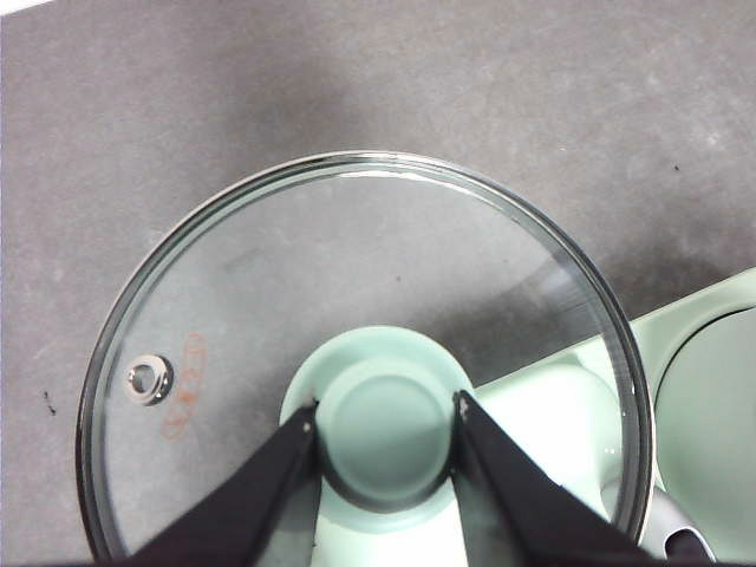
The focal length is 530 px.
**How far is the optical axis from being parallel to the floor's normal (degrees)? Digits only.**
13

